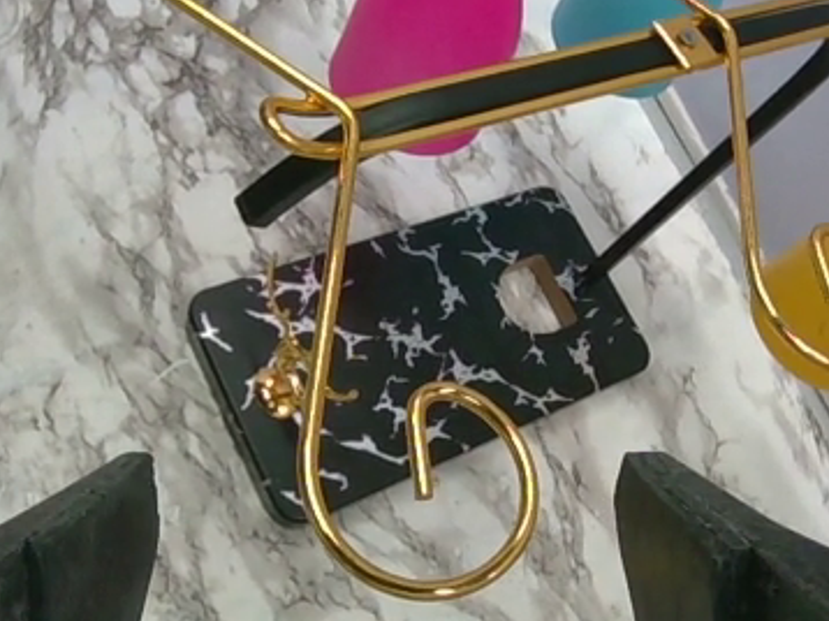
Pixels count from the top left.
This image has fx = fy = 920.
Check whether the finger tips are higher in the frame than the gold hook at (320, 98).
no

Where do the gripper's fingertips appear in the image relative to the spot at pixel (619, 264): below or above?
below

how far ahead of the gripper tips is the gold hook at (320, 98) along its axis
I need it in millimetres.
132

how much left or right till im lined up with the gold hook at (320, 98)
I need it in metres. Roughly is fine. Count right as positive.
-0.02

